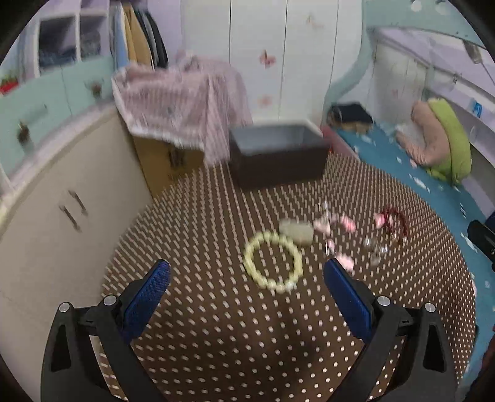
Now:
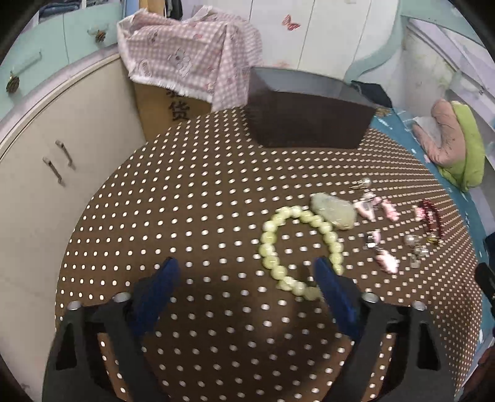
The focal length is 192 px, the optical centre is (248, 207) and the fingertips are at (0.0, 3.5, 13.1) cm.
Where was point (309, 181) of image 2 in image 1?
[278, 210]
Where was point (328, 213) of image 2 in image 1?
[290, 233]
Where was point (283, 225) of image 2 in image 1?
[258, 245]
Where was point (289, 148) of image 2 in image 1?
[263, 187]
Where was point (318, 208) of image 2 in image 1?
[282, 230]
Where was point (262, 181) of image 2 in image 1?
[242, 216]
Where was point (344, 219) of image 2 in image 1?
[302, 236]
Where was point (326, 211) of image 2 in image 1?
[289, 232]
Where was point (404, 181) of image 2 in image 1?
[366, 194]
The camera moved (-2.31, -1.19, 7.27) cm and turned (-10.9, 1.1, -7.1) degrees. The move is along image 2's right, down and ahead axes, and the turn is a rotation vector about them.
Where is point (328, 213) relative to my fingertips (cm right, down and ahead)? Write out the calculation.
In image 1: (290, 233)
Lens distortion: too large to triangulate
Depth by eye: about 14.9 cm
Right of the camera: about 6.6 cm
Down from the camera: about 0.5 cm
Offset = (right, down, depth) - fingertips = (6.6, 0.5, 14.9) - (0.0, 3.5, 13.1) = (6.6, -3.0, 1.8) cm
Would closing now pinch that exact spot? no
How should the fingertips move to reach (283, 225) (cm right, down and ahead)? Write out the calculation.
In image 1: (258, 245)
Lens distortion: small
Without the rotation = (258, 245) rotated by (10.9, -1.1, 7.1) degrees = (252, 209)
Shift in x = 252 - 283 = -31 px
Pixels from centre = 252 - 248 = 4 px
Depth = (focal length * move right - pixels from centre * move ahead) / shift = (192 * (-2.31) - 4 * 7.27) / (-31) = (-443.52 - 29.08) / (-31) = -472.6 / (-31) = 15.2 cm
Right of the camera = (x - centre x) * depth / focal length = (283 - 248) * 15.2 / 192 = 2.8 cm
Down from the camera = (y - centre y) * depth / focal length = (225 - 207) * 15.2 / 192 = 1.4 cm
Offset = (right, down, depth) - fingertips = (2.8, 1.4, 15.2) - (0.0, 3.5, 13.1) = (2.8, -2.1, 2.1) cm
Would closing now pinch that exact spot? no
